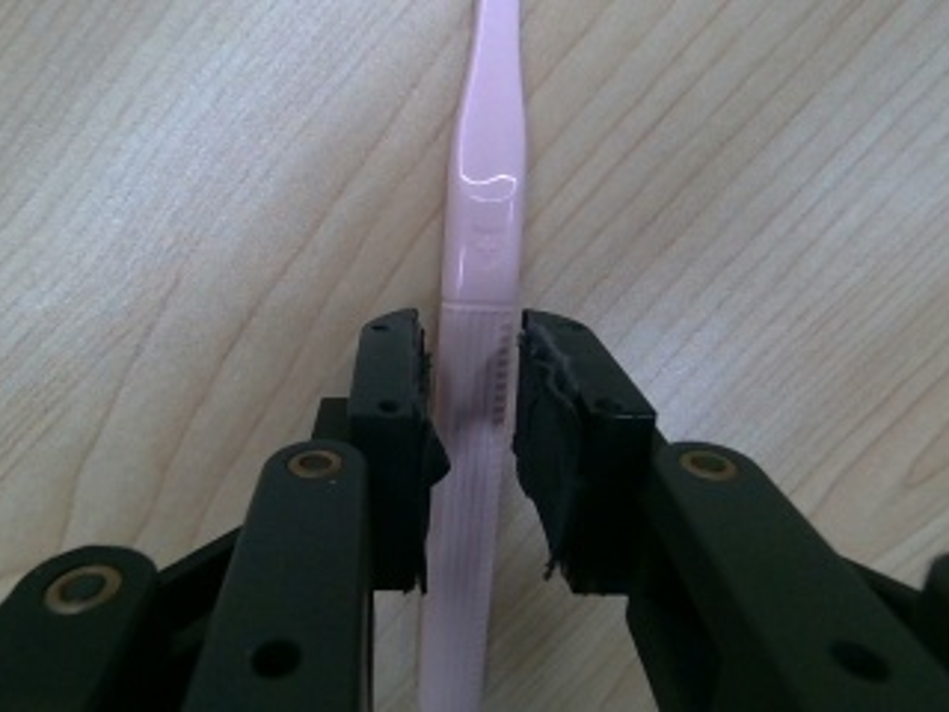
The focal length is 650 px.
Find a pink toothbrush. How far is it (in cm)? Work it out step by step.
Location: (484, 194)
Edges: (434, 353), (514, 358)
Size in the image = √((514 - 434)² + (358 - 353)²) = 80 px
Physical size ≈ 1.2 cm
Depth = focal length · physical size / size in the image = 650 · 1.2 / 80 = 9.8 cm
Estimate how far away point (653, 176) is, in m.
0.109
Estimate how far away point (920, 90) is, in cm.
10.9
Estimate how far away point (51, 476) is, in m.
0.114
